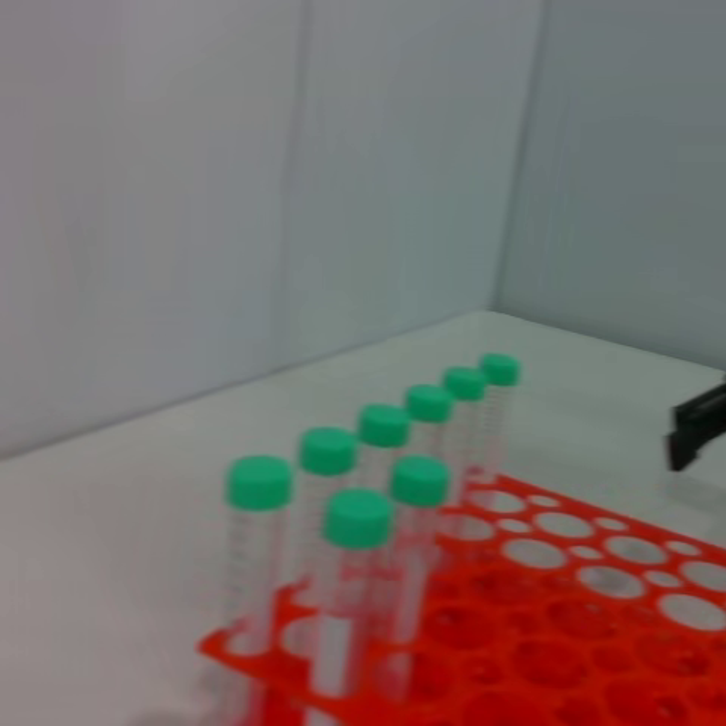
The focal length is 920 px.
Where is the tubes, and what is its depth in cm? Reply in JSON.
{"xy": [360, 522], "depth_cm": 28.3}
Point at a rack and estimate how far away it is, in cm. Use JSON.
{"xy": [711, 598], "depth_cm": 40.0}
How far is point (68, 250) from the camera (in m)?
0.52
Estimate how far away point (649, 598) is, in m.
0.39
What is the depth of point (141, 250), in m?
0.57
